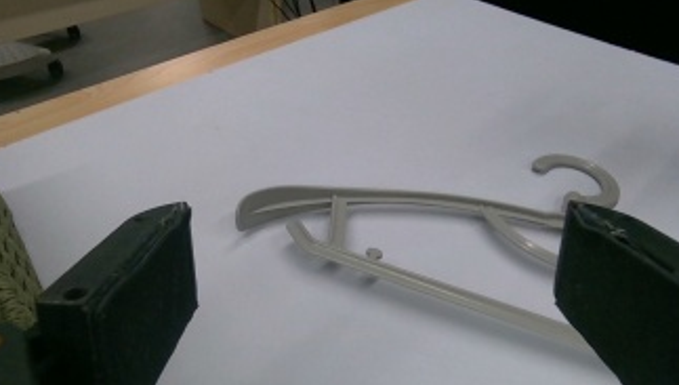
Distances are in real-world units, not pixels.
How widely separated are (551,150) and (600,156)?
39 mm

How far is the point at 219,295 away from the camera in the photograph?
273 mm

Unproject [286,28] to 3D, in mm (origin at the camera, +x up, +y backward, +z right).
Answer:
(217, -605, -70)

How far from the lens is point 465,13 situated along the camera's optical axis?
1.994 ft

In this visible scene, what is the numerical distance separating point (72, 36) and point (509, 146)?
6.790ft

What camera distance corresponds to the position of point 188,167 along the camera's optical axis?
1.191ft

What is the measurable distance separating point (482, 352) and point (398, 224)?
0.10m

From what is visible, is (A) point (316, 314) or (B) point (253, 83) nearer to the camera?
(A) point (316, 314)

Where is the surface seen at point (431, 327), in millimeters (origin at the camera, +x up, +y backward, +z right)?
(-77, -259, 52)

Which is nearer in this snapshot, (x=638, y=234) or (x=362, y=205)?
(x=638, y=234)

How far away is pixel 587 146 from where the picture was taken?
0.39m

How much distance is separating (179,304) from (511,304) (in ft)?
0.75

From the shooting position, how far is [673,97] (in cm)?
45.2

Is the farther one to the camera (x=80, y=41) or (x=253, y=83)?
(x=80, y=41)

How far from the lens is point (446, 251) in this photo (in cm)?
30.1

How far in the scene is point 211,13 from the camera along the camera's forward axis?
6.604ft

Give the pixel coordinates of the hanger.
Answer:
(408, 198)

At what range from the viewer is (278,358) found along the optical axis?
0.24m
